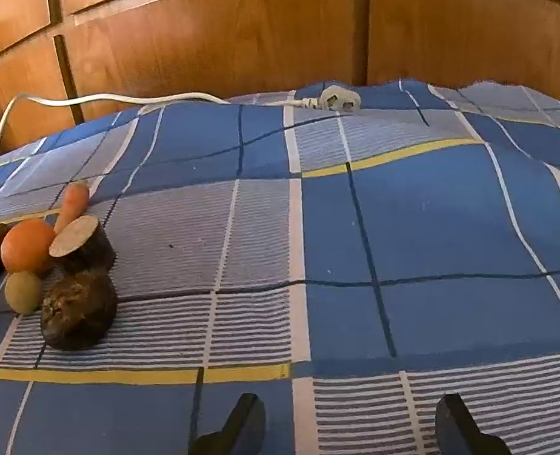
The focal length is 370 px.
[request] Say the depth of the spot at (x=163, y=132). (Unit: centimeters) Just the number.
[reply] 34.0
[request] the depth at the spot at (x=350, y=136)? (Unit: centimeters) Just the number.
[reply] 25.6
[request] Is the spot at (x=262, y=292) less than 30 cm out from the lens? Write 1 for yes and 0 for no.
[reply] 1
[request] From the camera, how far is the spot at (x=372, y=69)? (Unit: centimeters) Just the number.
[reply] 42.8
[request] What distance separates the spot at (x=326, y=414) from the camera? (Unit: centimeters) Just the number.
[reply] 11.5
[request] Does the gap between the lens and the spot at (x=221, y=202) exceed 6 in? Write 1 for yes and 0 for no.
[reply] 1
